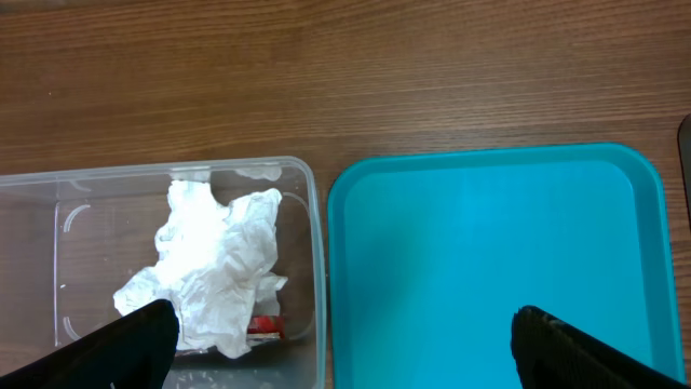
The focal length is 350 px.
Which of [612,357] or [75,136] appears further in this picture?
[75,136]

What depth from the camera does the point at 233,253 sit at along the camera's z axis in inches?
12.86

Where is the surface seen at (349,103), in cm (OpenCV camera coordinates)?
(0.3, -9.6, 36.3)

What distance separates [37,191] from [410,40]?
1.290 feet

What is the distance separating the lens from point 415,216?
13.66 inches

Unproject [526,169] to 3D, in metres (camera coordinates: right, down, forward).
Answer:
(0.175, -0.026, 0.340)

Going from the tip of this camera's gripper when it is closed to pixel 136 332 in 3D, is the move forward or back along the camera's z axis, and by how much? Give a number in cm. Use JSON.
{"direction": "back", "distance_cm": 1.9}

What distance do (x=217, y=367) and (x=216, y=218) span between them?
156 millimetres

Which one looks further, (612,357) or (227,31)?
(227,31)

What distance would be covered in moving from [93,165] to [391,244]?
335 millimetres

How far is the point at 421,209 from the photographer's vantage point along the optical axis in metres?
0.35

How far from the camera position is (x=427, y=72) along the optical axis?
35.8 cm

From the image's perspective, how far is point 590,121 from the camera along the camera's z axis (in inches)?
13.41

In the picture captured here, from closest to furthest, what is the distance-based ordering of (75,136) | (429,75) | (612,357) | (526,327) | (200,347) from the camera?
(612,357) < (526,327) < (200,347) < (429,75) < (75,136)

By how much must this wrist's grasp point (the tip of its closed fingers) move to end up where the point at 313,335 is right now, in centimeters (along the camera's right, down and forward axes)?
(-3.2, 10.6, 25.4)

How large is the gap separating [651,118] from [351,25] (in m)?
0.31

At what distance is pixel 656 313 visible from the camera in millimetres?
317

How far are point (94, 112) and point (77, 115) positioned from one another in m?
0.02

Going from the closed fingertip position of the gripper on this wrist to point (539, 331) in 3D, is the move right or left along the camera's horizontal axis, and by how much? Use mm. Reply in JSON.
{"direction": "right", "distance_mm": 47}

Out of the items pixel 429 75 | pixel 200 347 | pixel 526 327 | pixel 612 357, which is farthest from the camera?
pixel 429 75

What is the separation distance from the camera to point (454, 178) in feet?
1.14

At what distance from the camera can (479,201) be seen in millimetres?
343

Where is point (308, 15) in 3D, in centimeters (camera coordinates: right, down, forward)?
(-4.1, -19.3, 37.4)

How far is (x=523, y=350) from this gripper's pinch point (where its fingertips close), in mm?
47

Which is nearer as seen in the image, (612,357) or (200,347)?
(612,357)

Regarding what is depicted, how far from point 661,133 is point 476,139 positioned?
174mm

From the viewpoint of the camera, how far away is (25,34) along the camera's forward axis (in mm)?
403
